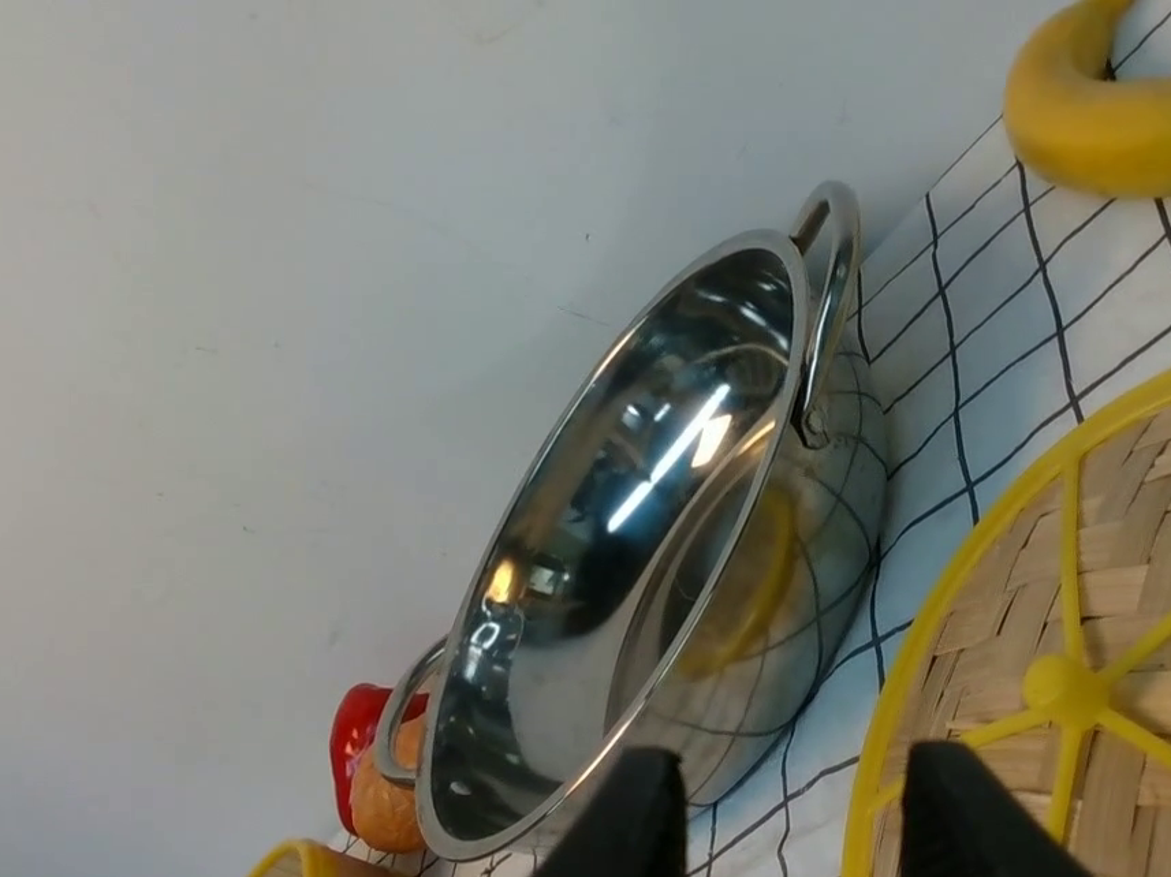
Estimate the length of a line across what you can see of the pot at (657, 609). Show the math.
Actual span ≈ 23.1 cm
Edges: (509, 847), (859, 272)
Span in the image = √((859 - 509)² + (847 - 272)²) = 673 px
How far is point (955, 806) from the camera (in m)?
0.099
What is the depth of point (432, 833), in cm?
49.8
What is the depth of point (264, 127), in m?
0.540
